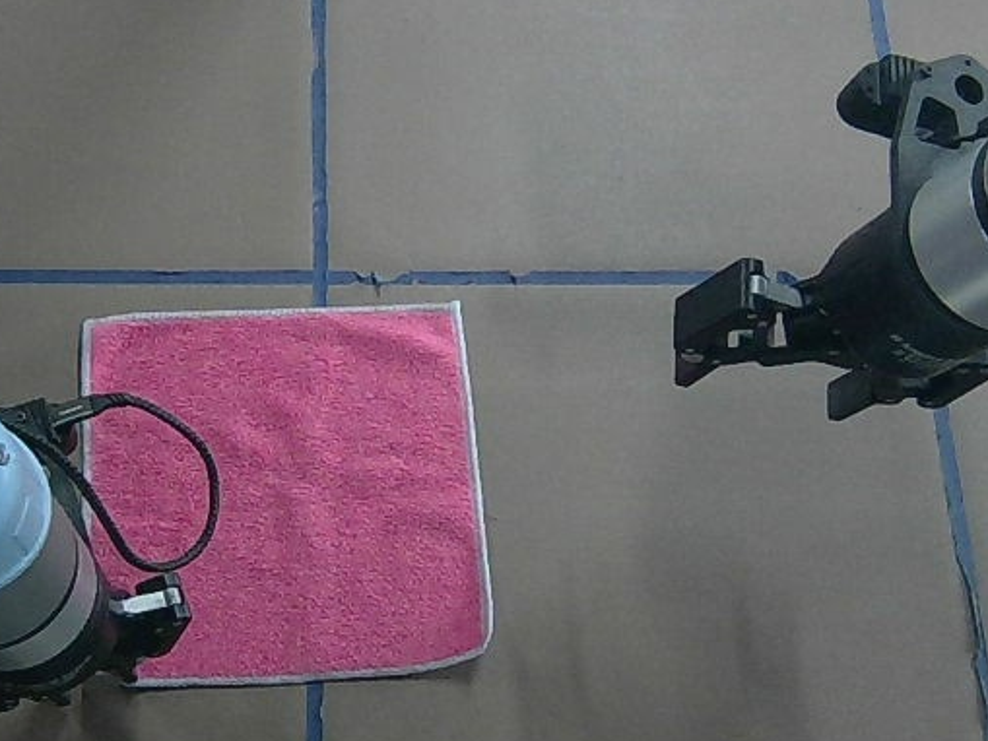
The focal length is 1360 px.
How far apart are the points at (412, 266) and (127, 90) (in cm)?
24.0
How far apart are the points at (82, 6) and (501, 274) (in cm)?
36.3
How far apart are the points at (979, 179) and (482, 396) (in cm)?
38.8
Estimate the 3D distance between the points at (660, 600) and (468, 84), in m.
0.384
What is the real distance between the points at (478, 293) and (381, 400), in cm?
10.1
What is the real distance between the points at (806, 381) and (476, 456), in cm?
22.1
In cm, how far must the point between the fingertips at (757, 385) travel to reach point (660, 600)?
16.0
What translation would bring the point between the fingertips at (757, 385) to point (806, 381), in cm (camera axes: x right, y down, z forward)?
7.5, -0.8, 14.6
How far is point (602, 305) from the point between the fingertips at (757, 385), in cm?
18.0
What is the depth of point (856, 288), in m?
0.591
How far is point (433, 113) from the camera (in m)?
0.941
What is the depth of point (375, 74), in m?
0.953
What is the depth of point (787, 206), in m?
0.923
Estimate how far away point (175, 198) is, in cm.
92.0
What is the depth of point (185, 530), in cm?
83.2
